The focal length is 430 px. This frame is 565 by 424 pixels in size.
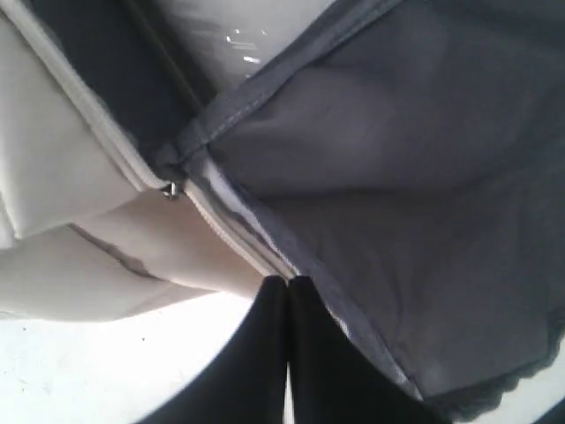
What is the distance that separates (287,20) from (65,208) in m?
0.144

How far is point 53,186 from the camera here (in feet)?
0.381

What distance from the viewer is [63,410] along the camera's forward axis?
0.291 metres

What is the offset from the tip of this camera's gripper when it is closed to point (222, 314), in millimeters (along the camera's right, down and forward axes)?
(-41, 49, 168)

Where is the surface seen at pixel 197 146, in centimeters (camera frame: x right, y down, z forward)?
(-2.8, -1.6, 14.7)

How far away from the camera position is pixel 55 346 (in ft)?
0.950

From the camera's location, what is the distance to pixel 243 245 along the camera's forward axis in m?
0.144

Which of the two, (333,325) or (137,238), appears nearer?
(333,325)

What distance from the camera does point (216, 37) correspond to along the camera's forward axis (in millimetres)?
215

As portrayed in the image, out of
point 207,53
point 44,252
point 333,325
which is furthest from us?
point 207,53

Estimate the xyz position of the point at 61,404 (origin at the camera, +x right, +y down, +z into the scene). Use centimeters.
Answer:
(-14.5, 14.0, 29.1)

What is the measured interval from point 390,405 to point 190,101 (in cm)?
18.8

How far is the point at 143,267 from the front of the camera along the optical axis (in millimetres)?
155

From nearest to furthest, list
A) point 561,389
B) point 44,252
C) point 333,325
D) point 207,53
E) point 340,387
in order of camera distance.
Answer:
point 340,387 → point 333,325 → point 44,252 → point 207,53 → point 561,389

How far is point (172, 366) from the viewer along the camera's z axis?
0.950ft

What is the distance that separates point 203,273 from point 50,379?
0.201m

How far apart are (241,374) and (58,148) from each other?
0.264ft

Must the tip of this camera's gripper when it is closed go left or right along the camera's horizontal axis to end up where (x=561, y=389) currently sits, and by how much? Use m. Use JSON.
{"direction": "right", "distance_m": 0.181}

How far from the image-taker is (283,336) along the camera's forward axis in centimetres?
8.8

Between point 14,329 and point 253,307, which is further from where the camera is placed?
point 14,329

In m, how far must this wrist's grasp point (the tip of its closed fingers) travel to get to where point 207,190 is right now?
0.047

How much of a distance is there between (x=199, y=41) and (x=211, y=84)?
21 mm

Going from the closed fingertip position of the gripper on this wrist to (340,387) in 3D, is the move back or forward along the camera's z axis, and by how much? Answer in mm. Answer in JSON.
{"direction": "back", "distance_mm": 51}

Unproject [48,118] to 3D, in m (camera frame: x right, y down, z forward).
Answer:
(-0.061, -0.019, 0.114)

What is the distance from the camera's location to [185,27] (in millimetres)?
215

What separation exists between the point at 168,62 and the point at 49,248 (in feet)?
0.377
